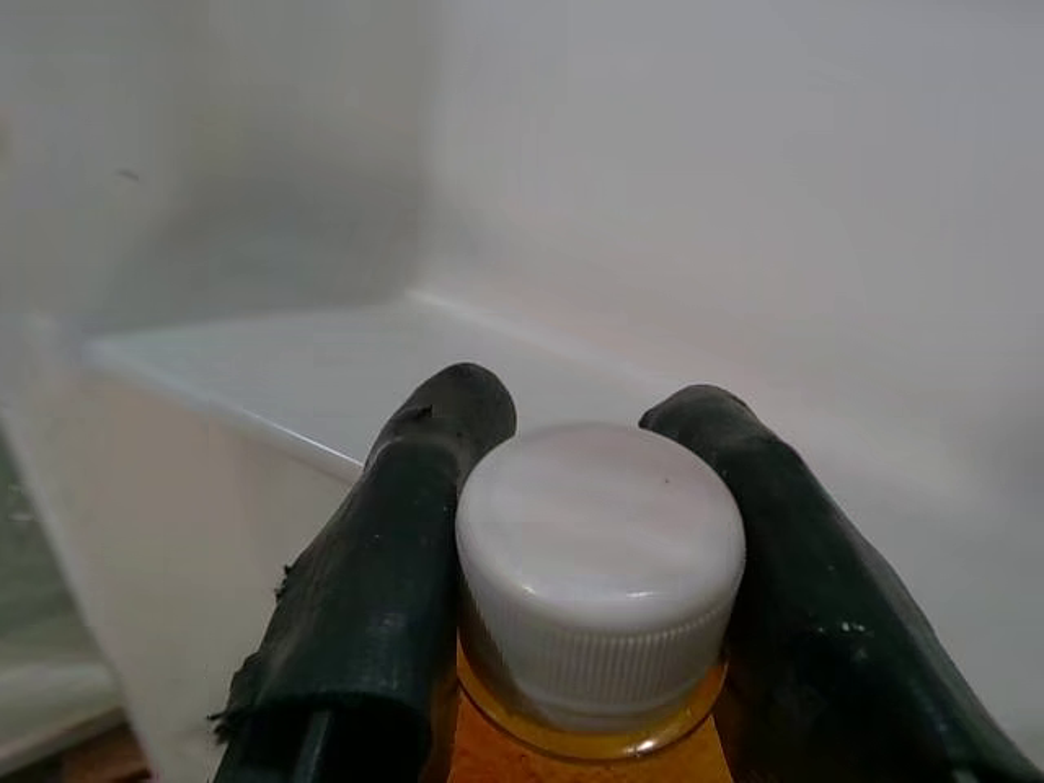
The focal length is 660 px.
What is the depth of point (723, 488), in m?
0.066
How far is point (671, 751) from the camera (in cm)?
6.4
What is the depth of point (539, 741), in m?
0.063
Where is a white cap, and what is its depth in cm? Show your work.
Pixel: (599, 534)
Opposite edges: (600, 424), (600, 731)
Apparent size = 731 - 424 = 307 px
True size ≈ 3.0 cm
Distance = focal length * true size / apparent size = 660 * 3.0 / 307 = 6.4 cm
